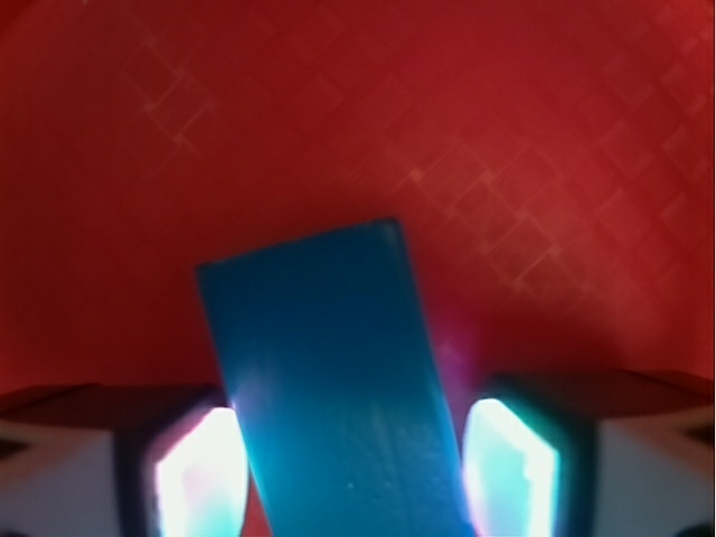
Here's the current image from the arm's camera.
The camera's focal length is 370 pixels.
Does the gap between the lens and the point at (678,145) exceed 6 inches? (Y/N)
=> N
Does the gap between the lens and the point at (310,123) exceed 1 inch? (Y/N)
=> Y
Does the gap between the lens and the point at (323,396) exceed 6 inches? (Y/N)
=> N
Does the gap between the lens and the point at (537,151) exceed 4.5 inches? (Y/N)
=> N
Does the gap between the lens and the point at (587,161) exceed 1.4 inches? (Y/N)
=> Y
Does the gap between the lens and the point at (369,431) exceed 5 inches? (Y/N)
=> N
